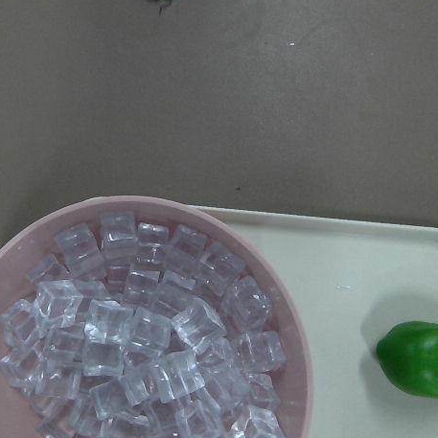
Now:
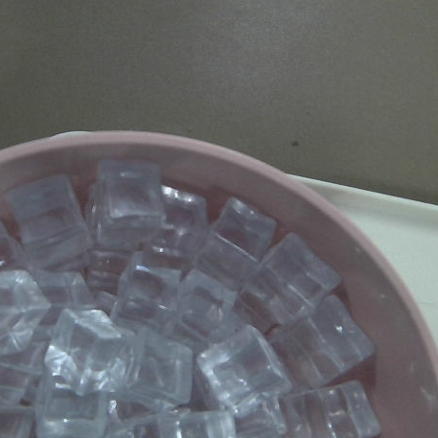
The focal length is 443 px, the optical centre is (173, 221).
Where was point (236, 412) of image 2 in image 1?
[197, 352]
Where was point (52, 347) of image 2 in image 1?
[87, 325]
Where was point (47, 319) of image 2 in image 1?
[83, 308]
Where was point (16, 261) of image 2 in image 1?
[64, 276]
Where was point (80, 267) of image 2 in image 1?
[102, 277]
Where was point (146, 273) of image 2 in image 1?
[138, 276]
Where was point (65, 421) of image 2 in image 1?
[100, 367]
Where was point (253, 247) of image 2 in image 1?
[195, 252]
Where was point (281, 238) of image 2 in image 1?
[210, 245]
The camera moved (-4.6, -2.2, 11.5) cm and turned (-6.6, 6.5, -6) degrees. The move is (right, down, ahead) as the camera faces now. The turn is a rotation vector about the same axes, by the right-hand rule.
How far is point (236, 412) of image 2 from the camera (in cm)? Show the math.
Same point in image 1: (197, 352)
Lens distortion: small
Corrected for the turn = (197, 352) rotated by (6.6, -6.5, 6) degrees = (136, 297)
Disparity in y = 297 - 412 = -115 px
Pixels from centre = 297 - 221 = 76 px
Depth = (focal length · move down - pixels from centre · move ahead) / disparity = (443 · (-2.2) - 76 · 11.5) / (-115) = (-974.6 - 874) / (-115) = -1848.6 / (-115) = 16.1 cm
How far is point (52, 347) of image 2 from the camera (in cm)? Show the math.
Same point in image 1: (87, 325)
Lens distortion: small
Corrected for the turn = (87, 325) rotated by (6.6, -6.5, 6) degrees = (28, 262)
Disparity in y = 262 - 347 = -85 px
Pixels from centre = 262 - 221 = 41 px
Depth = (focal length · move down - pixels from centre · move ahead) / disparity = (443 · (-2.2) - 41 · 11.5) / (-85) = (-974.6 - 471.5) / (-85) = -1446.1 / (-85) = 17.0 cm
